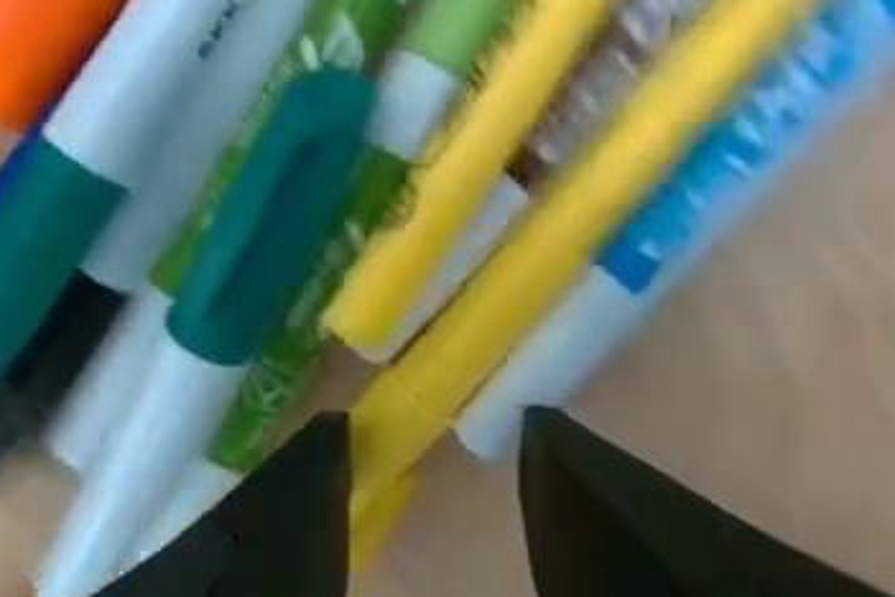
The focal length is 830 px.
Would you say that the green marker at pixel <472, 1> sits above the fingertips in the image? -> Yes.
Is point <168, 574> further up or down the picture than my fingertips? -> Point <168, 574> is further down in the picture.
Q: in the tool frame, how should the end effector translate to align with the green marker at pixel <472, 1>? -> It needs 5 millimeters to the right and 55 millimeters up.
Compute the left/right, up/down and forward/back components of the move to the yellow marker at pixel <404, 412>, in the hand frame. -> 3 millimeters to the left, 5 millimeters up and 0 millimeters back, relative to the hand.
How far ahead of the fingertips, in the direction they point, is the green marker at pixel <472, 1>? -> 11 millimeters in the pointing direction.
